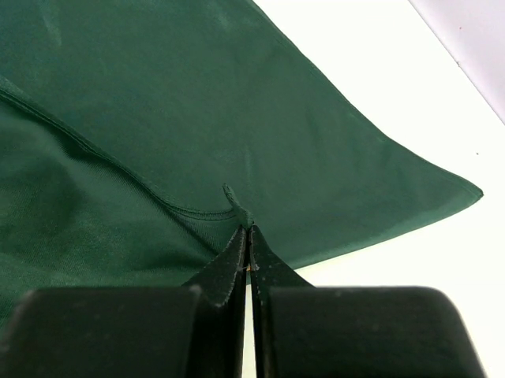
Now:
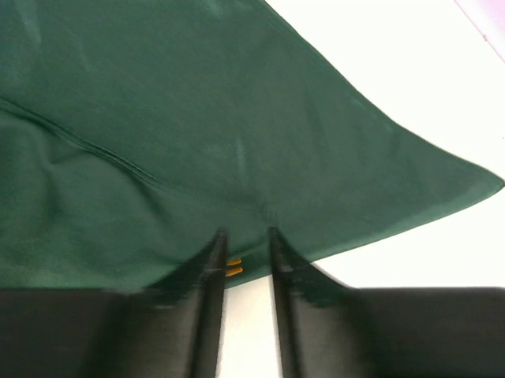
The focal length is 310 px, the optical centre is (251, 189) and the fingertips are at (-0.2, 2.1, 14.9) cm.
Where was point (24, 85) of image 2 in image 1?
[43, 85]
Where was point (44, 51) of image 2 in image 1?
[64, 54]
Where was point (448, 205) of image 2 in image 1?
[435, 213]
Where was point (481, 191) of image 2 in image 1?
[463, 200]
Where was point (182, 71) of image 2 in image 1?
[194, 79]
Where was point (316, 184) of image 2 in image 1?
[316, 190]
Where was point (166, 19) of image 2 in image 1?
[180, 30]
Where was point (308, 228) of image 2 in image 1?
[310, 231]
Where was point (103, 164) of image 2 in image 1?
[116, 167]
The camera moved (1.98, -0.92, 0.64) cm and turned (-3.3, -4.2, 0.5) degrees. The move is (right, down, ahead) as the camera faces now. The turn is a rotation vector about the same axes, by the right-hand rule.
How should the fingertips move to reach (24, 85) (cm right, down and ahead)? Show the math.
Match in image 1: (43, 85)
Lens distortion: small
Corrected for the turn = (43, 85) rotated by (3.3, 4.2, -0.5) degrees = (70, 72)
Shift in x = 70 - 24 = 46 px
Pixels from centre = 70 - 251 = -181 px
Depth = (focal length × move right - pixels from centre × move ahead) / shift = (310 × 1.98 - (-181) × 0.64) / 46 = (613.8 - (-115.84)) / 46 = 729.64 / 46 = 15.9 cm
Right of the camera ≈ -11.8 cm
Down from the camera ≈ -5.4 cm
Offset = (right, down, depth) - fingertips = (-11.8, -5.4, 15.9) - (-0.2, 2.1, 14.9) = (-11.6, -7.5, 1.0) cm
Between the fingers? no
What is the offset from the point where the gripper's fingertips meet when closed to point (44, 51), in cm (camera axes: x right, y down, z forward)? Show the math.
Match in image 1: (64, 54)
Lens distortion: small
Corrected for the turn = (64, 54) rotated by (3.3, 4.2, -0.5) degrees = (88, 40)
Shift in x = 88 - 44 = 44 px
Pixels from centre = 88 - 251 = -163 px
Depth = (focal length × move right - pixels from centre × move ahead) / shift = (310 × 1.98 - (-163) × 0.64) / 44 = (613.8 - (-104.32)) / 44 = 718.12 / 44 = 16.3 cm
Right of the camera ≈ -11.0 cm
Down from the camera ≈ -7.4 cm
Offset = (right, down, depth) - fingertips = (-11.0, -7.4, 16.3) - (-0.2, 2.1, 14.9) = (-10.8, -9.5, 1.4) cm
Between the fingers? no
